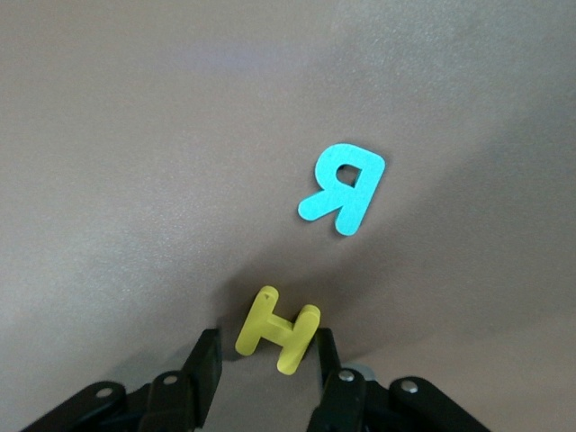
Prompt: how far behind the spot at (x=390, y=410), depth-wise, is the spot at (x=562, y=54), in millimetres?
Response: 25 millimeters

